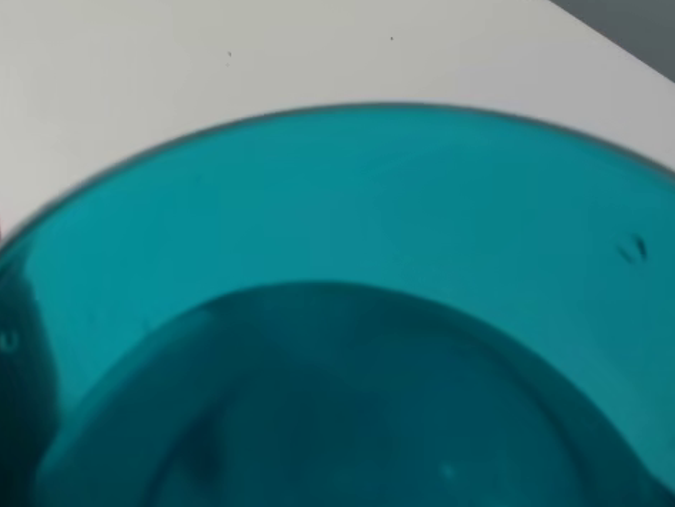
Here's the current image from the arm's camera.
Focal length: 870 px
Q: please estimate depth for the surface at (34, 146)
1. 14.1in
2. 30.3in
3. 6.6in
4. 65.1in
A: 1
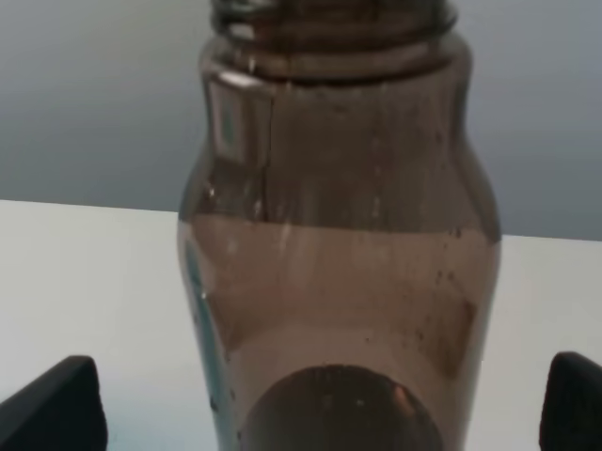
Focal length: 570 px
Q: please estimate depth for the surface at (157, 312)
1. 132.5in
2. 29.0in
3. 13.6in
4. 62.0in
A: 3
